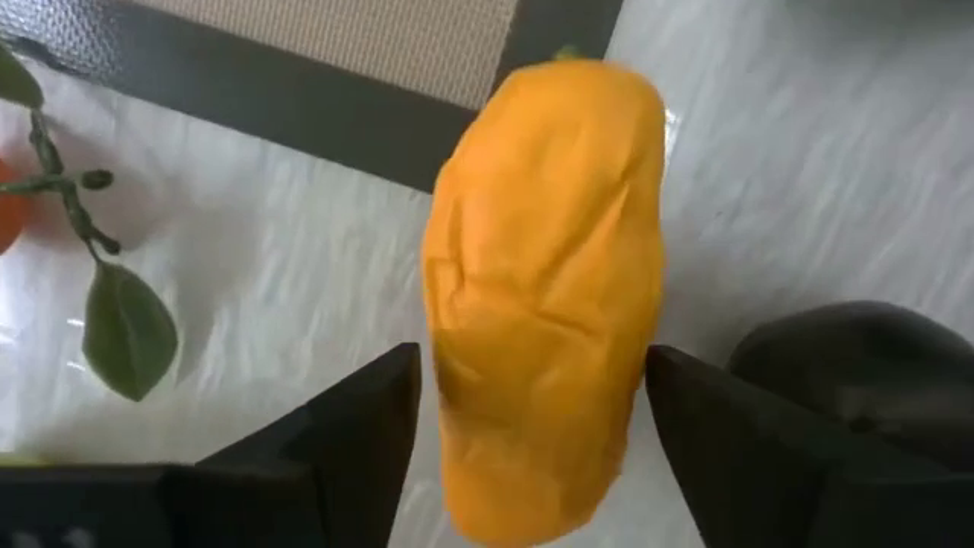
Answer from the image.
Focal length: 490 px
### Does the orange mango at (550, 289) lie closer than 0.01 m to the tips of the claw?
No.

